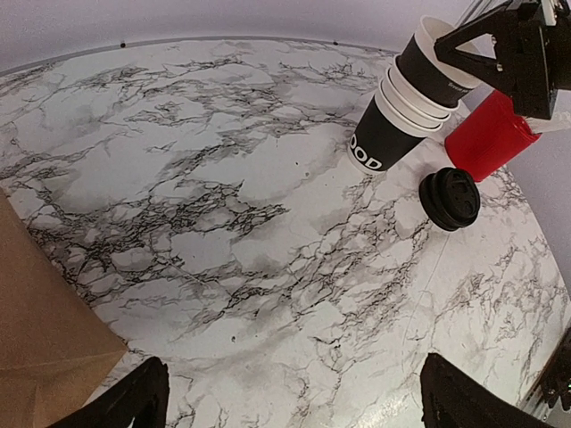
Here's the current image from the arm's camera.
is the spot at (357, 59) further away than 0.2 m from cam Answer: yes
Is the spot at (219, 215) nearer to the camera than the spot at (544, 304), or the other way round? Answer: the spot at (219, 215)
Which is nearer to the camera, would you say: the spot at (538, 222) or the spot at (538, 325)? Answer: the spot at (538, 325)
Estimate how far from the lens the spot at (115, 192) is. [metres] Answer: 0.266 m
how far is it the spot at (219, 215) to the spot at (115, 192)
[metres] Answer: 0.111 m
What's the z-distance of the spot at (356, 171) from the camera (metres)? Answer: 0.377 m
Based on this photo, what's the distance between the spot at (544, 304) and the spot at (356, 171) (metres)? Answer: 0.444 m
